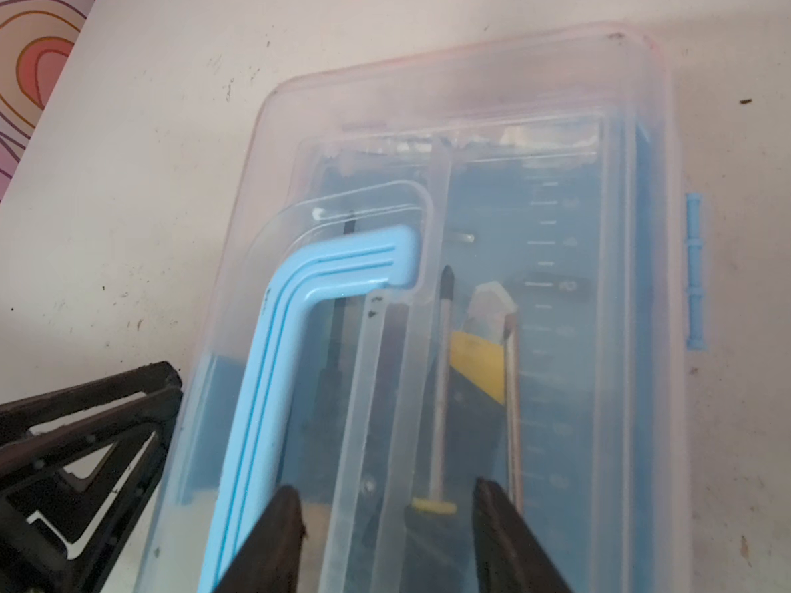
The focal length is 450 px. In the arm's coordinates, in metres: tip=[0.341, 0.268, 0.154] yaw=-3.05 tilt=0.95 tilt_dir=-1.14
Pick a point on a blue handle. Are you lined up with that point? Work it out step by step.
Blue handle: pixel (345, 266)
Where the gripper would land if it went straight down: (501, 478)
Error right in the picture ≈ -0.018 m
Error up in the picture ≈ 0.059 m
Picture right, in the arm's axes = (cos(yaw), sin(yaw)) = (cos(-3.05), sin(-3.05)) = (-0.996, -0.091)
Picture up, in the arm's axes = (-sin(yaw), cos(yaw)) = (0.091, -0.996)
Move = error right × picture right + error up × picture up = -0.018 × (-0.996, -0.091) + 0.059 × (0.091, -0.996) = (0.023, -0.057) m
New position = tip + move = (0.341, 0.268) + (0.023, -0.057) = (0.364, 0.211) m
Length of the move = √(0.023² + (-0.057)²) = 0.061 m
Lined up (within 0.02 m)? 0.061 ≥ 0.02, so no
